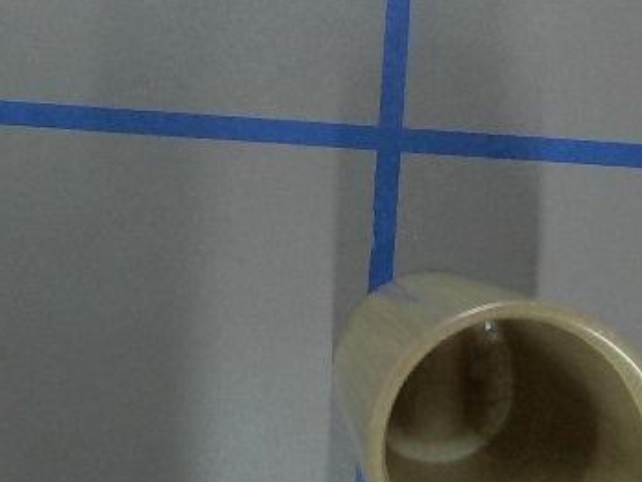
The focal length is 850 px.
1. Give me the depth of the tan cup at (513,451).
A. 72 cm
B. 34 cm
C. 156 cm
B. 34 cm
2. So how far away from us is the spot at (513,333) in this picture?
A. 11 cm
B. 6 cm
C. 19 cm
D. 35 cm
D. 35 cm
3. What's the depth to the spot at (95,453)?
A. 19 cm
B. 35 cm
B. 35 cm
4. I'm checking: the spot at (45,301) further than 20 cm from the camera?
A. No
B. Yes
B. Yes
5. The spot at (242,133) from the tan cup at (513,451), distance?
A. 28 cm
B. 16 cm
B. 16 cm
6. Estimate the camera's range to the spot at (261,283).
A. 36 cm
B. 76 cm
A. 36 cm
